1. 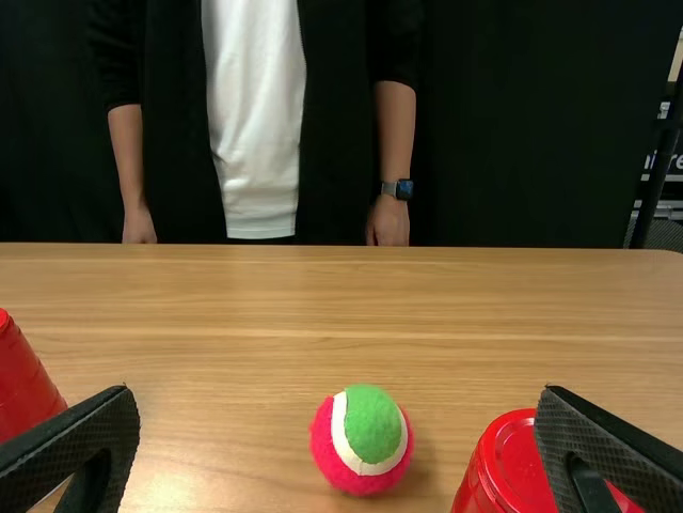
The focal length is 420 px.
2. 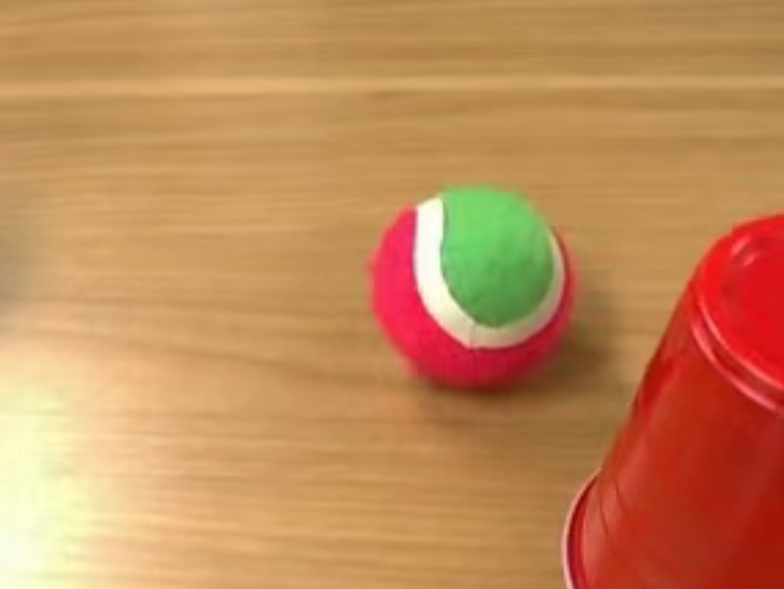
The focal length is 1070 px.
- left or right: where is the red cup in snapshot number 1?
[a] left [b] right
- [a]
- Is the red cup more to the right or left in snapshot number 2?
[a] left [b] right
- [b]
